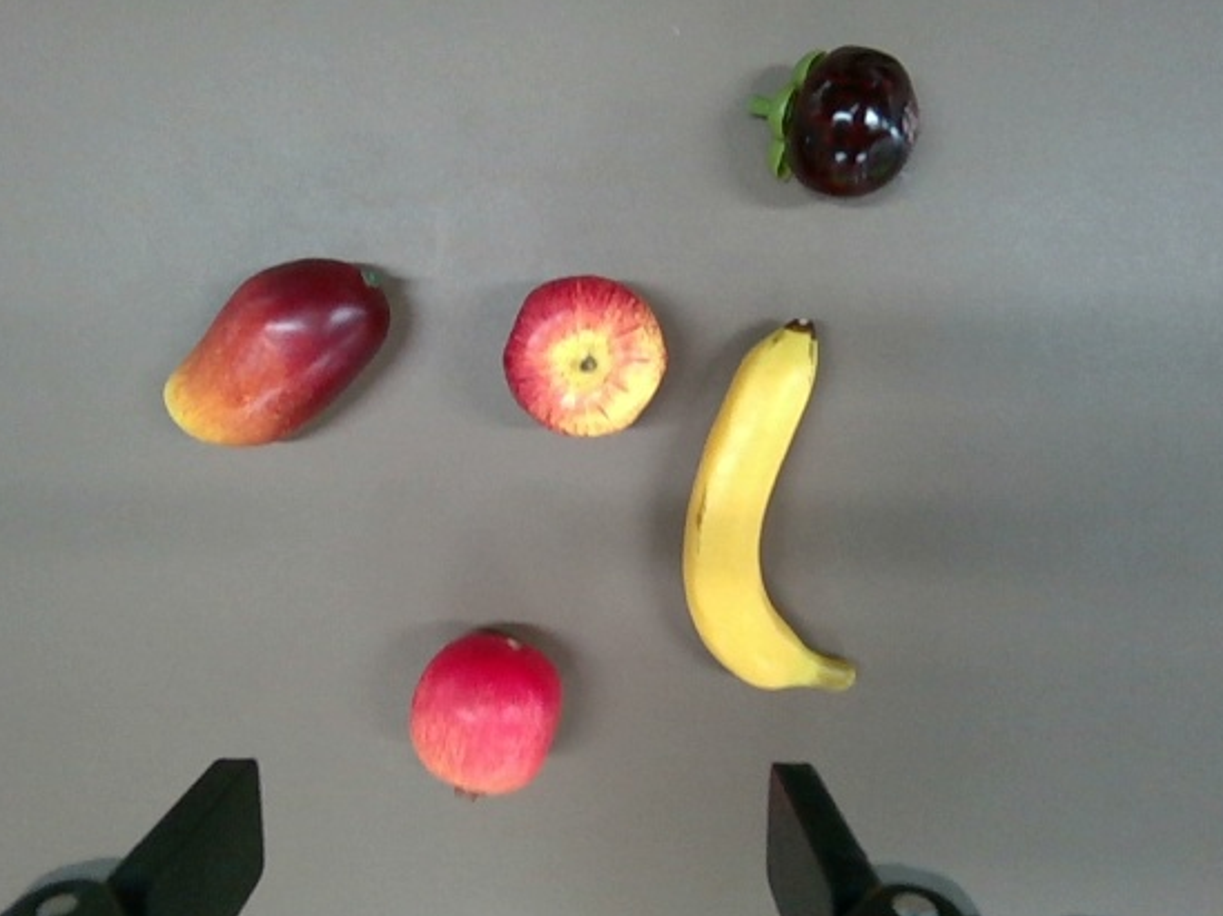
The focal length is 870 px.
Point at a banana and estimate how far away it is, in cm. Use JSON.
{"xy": [747, 511], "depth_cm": 41.2}
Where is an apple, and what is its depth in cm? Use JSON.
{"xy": [582, 357], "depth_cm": 37.6}
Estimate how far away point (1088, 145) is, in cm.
39.8
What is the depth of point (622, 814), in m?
0.496
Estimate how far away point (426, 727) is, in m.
0.421
